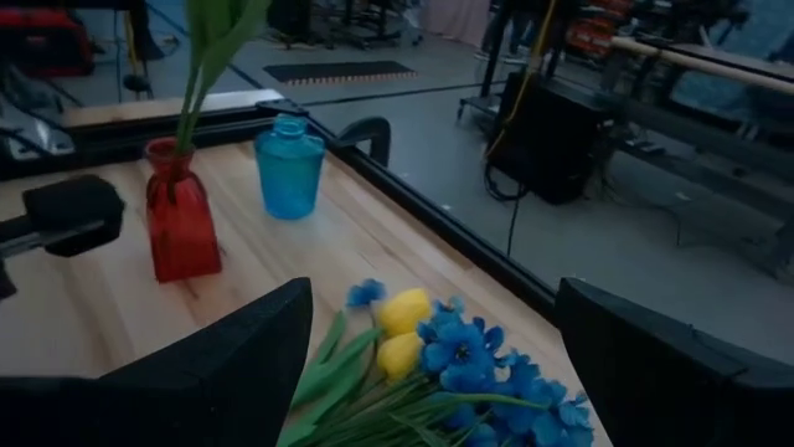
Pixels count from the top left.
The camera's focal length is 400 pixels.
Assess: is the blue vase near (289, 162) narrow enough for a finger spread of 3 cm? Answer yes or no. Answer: No
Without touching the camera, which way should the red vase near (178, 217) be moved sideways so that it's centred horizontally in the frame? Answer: Right
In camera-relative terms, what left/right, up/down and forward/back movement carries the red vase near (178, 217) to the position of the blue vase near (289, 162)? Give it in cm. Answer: Right: 6.7 cm; up: 5.5 cm; forward: 7.5 cm
